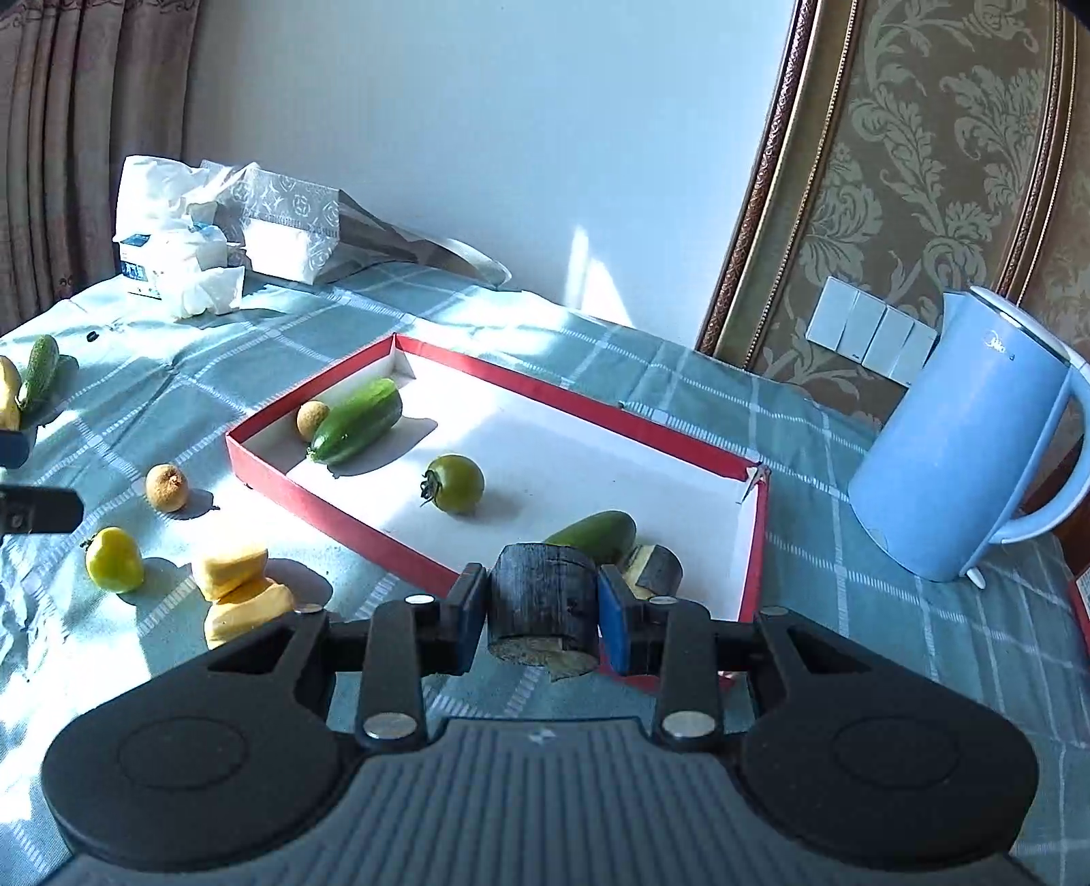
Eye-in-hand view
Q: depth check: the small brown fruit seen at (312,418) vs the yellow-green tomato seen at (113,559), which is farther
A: the small brown fruit
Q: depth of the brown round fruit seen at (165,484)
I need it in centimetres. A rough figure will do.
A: Maybe 24 centimetres.
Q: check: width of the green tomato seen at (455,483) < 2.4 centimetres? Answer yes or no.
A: No.
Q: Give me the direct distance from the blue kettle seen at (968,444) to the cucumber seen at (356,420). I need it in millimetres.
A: About 449 millimetres, straight-line.
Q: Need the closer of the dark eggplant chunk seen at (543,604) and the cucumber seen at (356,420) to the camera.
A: The dark eggplant chunk is closer.
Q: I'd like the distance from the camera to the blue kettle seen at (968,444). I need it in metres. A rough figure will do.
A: 0.29 metres.
